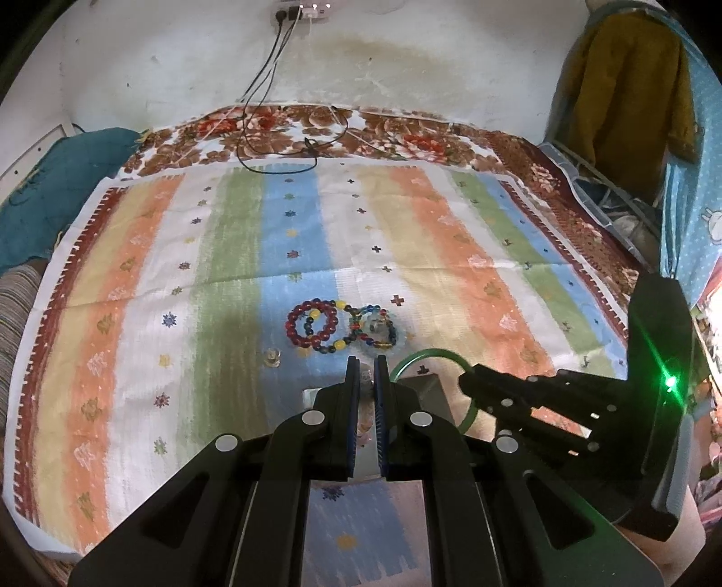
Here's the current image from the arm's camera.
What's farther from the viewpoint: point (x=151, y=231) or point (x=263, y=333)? point (x=151, y=231)
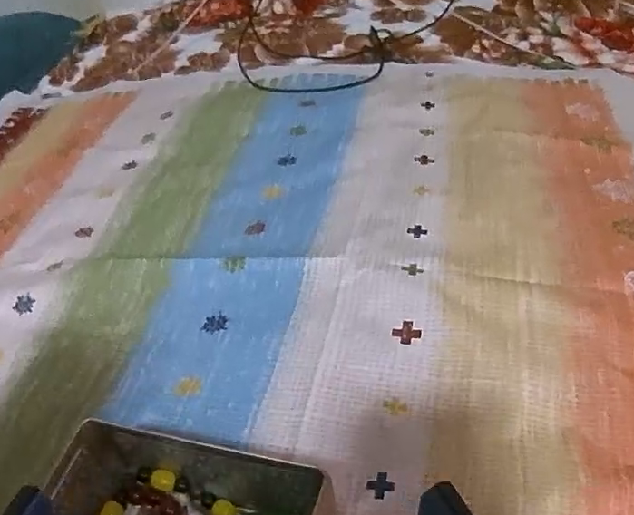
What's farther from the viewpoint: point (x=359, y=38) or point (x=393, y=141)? point (x=359, y=38)
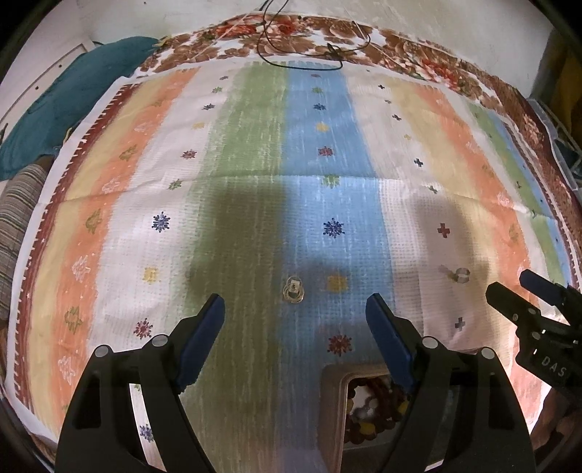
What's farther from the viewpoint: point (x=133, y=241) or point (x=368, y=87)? point (x=368, y=87)
